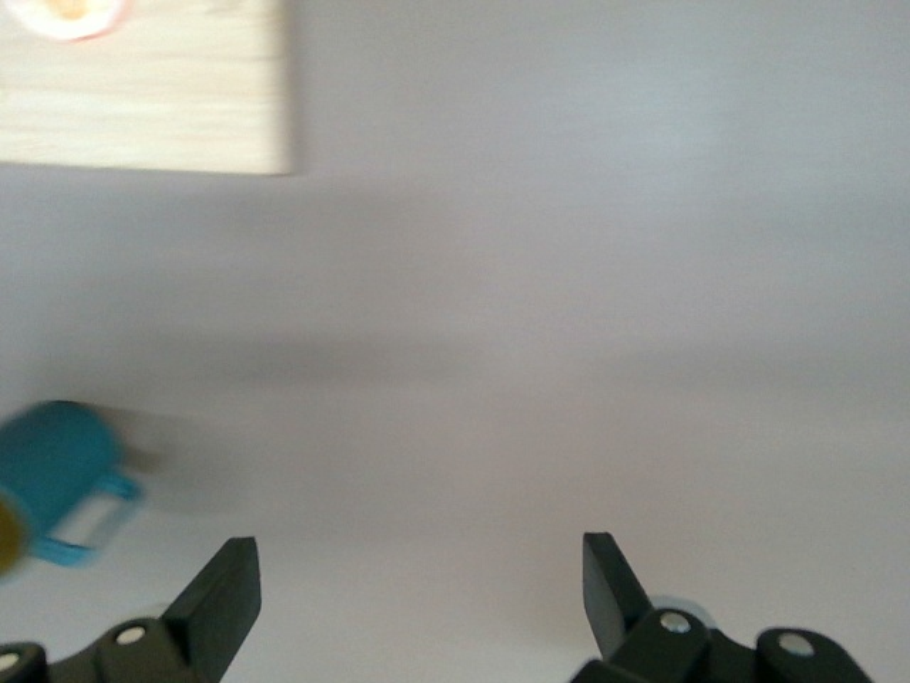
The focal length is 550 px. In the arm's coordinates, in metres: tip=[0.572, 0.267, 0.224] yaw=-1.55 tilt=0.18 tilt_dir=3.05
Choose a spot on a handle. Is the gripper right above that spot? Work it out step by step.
Handle: pixel (64, 554)
Where the gripper would land: (445, 338)
Offset right in the picture ≈ -0.240 m
Offset up in the picture ≈ -0.118 m
Picture right, in the arm's axes = (cos(yaw), sin(yaw)) = (cos(-1.55), sin(-1.55)) = (0.021, -1.000)
Picture up, in the arm's axes = (-sin(yaw), cos(yaw)) = (1.000, 0.021)
Move = offset right × picture right + offset up × picture up = -0.240 × (0.021, -1.000) + (-0.118) × (1.000, 0.021) = (-0.123, 0.238) m
Target = tip + move = (0.572, 0.267) + (-0.123, 0.238) = (0.449, 0.505) m
Length of the move = √((-0.123)² + 0.238²) = 0.268 m
Lined up (within 0.02 m)? 0.268 ≥ 0.02, so no
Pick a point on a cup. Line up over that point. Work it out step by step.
Cup: pixel (61, 454)
Where the gripper would land: (445, 338)
Offset right in the picture ≈ -0.244 m
Offset up in the picture ≈ -0.061 m
Picture right, in the arm's axes = (cos(yaw), sin(yaw)) = (cos(-1.55), sin(-1.55)) = (0.021, -1.000)
Picture up, in the arm's axes = (-sin(yaw), cos(yaw)) = (1.000, 0.021)
Move = offset right × picture right + offset up × picture up = -0.244 × (0.021, -1.000) + (-0.061) × (1.000, 0.021) = (-0.066, 0.243) m
Target = tip + move = (0.572, 0.267) + (-0.066, 0.243) = (0.506, 0.510) m
Length of the move = √((-0.066)² + 0.243²) = 0.252 m
Lined up before the move (within 0.02 m)? 0.252 ≥ 0.02, so no
